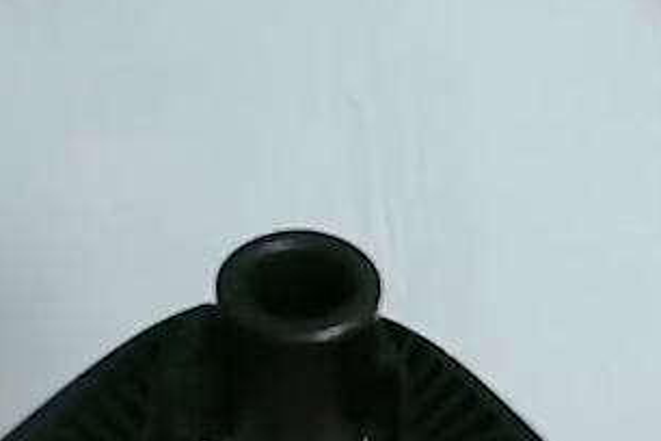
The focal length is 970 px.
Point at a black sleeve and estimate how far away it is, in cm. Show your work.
Position in the image: (297, 437)
Edges: (227, 381), (382, 386)
Apparent span = sqrt((382 - 227)^2 + (386 - 381)^2) = 155 px
Real span: about 2.0 cm
Depth = focal length * real span / apparent span = 970 * 2.0 / 155 = 12.5 cm
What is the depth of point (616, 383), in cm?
28.2
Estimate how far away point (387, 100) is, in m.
0.32
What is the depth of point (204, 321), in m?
0.12
